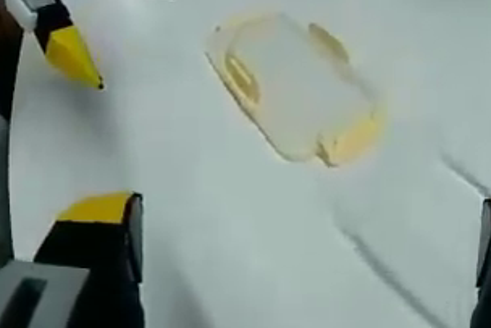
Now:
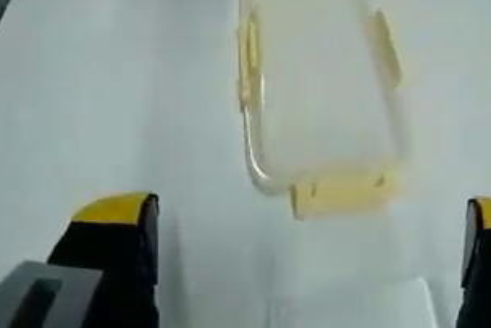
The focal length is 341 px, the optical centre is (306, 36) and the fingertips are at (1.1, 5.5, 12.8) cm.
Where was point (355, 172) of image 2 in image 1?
[355, 121]
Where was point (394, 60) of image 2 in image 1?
[339, 47]
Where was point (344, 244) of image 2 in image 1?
[375, 167]
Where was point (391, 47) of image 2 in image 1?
[333, 39]
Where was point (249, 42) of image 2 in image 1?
[236, 72]
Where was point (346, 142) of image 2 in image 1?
[335, 108]
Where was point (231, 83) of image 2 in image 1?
[234, 107]
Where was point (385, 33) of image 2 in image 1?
[323, 34]
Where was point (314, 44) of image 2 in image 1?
[277, 61]
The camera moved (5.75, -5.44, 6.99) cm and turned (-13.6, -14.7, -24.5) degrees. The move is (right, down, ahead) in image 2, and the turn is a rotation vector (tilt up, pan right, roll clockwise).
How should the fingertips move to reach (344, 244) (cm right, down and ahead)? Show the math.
Same point in image 1: (375, 167)
Lens distortion: too large to triangulate
Depth by eye: about 17.6 cm
Right of the camera: about 2.3 cm
Down from the camera: about 12.5 cm
Offset = (right, down, depth) - fingertips = (2.3, 12.5, 17.6) - (1.1, 5.5, 12.8) = (1.2, 7.0, 4.8) cm
Is that point where the fingertips would close? no
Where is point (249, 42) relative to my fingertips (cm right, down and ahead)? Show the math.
Same point in image 1: (236, 72)
Lens distortion: small
Corrected for the turn = (236, 72) rotated by (13.6, 14.7, 24.5) degrees = (331, -21)
Disparity in x = 331 - 249 = 82 px
Pixels from centre = 331 - 306 = 25 px
Depth = (focal length * move right - pixels from centre * move ahead) / disparity = (341 * 5.75 - 25 * 6.99) / 82 = (1960.75 - 174.75) / 82 = 1786 / 82 = 21.8 cm
Right of the camera = (x - centre x) * depth / focal length = (249 - 306) * 21.8 / 341 = -3.6 cm
Down from the camera = (y - centre y) * depth / focal length = (42 - 36) * 21.8 / 341 = 0.4 cm
Offset = (right, down, depth) - fingertips = (-3.6, 0.4, 21.8) - (1.1, 5.5, 12.8) = (-4.7, -5.1, 9.0) cm
Is that point where the fingertips would close? no
